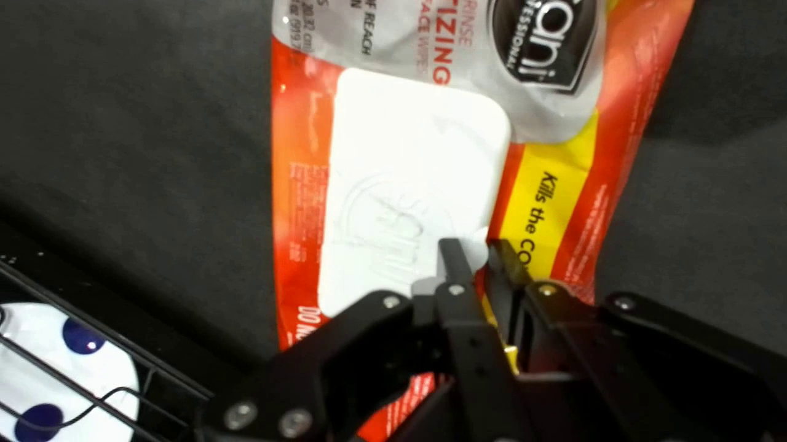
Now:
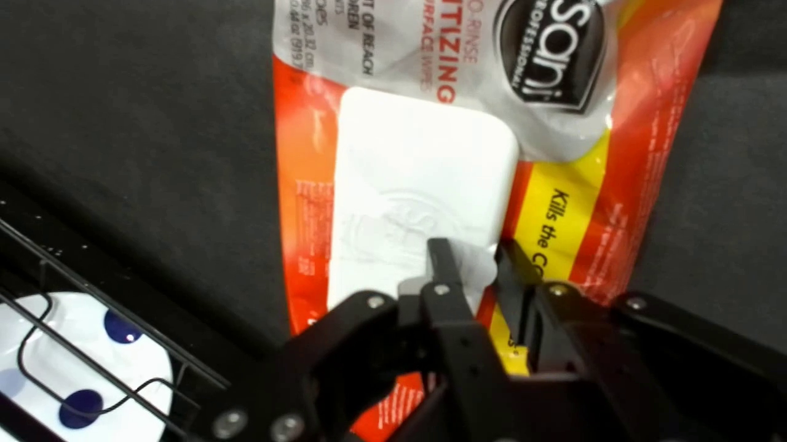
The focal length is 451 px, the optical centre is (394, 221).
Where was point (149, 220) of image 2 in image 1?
[110, 224]
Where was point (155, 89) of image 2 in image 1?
[116, 88]
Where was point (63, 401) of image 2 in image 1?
[19, 416]
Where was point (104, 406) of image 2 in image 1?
[65, 420]
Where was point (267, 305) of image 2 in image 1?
[237, 306]
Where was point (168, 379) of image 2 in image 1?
[134, 387]
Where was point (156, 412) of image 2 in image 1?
[125, 419]
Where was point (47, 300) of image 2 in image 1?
[2, 312]
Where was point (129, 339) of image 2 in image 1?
[90, 347]
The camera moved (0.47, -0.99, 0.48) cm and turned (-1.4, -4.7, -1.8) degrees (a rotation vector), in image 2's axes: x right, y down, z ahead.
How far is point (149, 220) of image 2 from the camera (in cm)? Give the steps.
Match in image 1: (110, 224)
Lens distortion: small
With the camera's turn undone = (110, 224) rotated by (1.4, 4.7, 1.8) degrees = (159, 205)
Shift in y = 205 - 220 = -15 px
Pixels from centre = 205 - 221 = -16 px
Depth = (focal length × move down - pixels from centre × move ahead) / shift = (451 × (-0.99) - (-16) × 0.48) / (-15) = (-446.49 - (-7.68)) / (-15) = -438.81 / (-15) = 29.3 cm
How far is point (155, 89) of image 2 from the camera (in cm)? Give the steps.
Match in image 1: (116, 88)
Lens distortion: small
With the camera's turn undone = (116, 88) rotated by (1.4, 4.7, 1.8) degrees = (167, 74)
Shift in y = 74 - 89 = -15 px
Pixels from centre = 74 - 221 = -147 px
Depth = (focal length × move down - pixels from centre × move ahead) / shift = (451 × (-0.99) - (-147) × 0.48) / (-15) = (-446.49 - (-70.56)) / (-15) = -375.93 / (-15) = 25.1 cm
